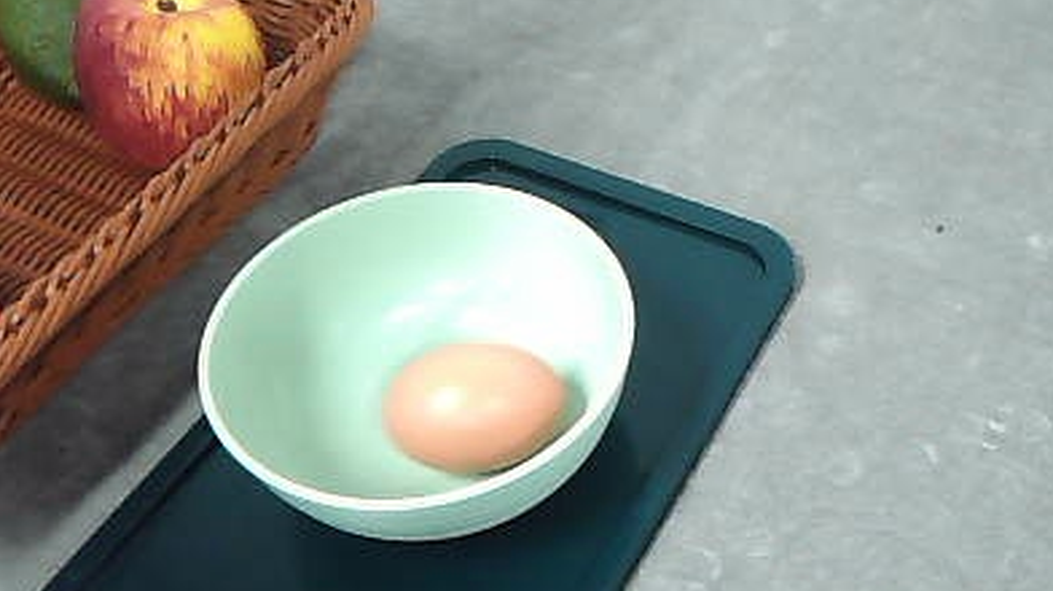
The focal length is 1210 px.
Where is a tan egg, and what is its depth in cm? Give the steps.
Location: (474, 406)
Opposite edges: (396, 447), (552, 369)
Size in the image = √((552 - 396)² + (447 - 369)²) = 174 px
Physical size ≈ 5.6 cm
Distance = focal length · physical size / size in the image = 1210 · 5.6 / 174 = 38.9 cm
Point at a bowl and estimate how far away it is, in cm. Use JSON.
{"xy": [337, 326], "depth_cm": 42.4}
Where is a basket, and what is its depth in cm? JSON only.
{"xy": [12, 178], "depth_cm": 50.7}
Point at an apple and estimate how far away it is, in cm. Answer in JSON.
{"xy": [167, 55], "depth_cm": 45.0}
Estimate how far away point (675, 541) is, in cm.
40.7
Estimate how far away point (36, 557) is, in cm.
40.3
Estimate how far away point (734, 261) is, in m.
0.48
